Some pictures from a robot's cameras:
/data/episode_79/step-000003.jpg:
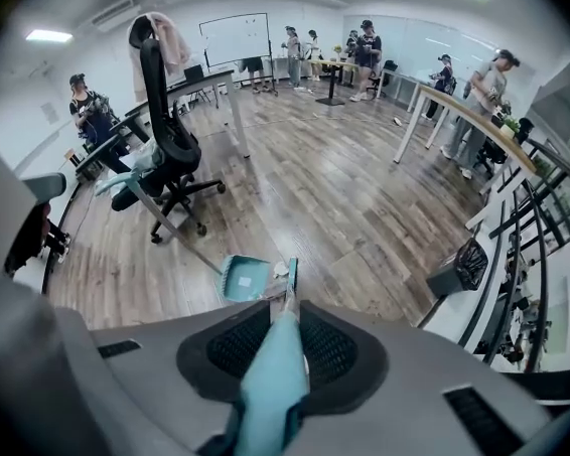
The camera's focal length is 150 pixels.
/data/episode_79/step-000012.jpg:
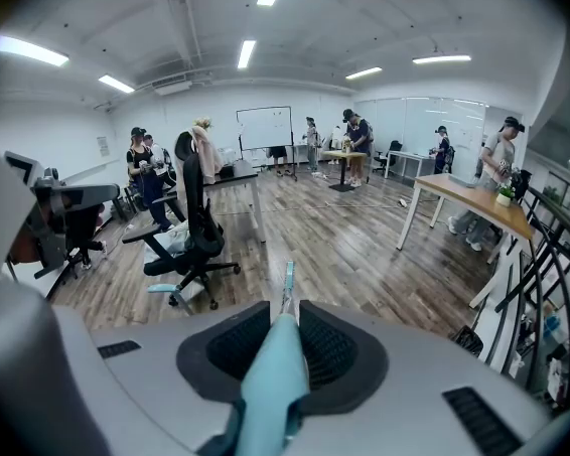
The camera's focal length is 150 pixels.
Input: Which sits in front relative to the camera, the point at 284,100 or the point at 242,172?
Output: the point at 242,172
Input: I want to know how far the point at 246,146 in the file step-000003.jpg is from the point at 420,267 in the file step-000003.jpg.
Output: approx 166.5 centimeters
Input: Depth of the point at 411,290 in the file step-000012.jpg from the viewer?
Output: It's 98.0 centimeters away.
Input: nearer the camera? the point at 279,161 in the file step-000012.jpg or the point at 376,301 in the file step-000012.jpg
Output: The point at 376,301 in the file step-000012.jpg is in front.
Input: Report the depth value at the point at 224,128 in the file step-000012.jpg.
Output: 398.2 centimeters or so.
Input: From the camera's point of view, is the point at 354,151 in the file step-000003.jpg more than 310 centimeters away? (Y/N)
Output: N
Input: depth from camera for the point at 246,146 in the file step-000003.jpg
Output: Somewhere near 129.1 centimeters.
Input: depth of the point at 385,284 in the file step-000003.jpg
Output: Around 72.0 centimeters.
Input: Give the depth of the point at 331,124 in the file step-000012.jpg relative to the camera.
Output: Somewhere near 480.6 centimeters.
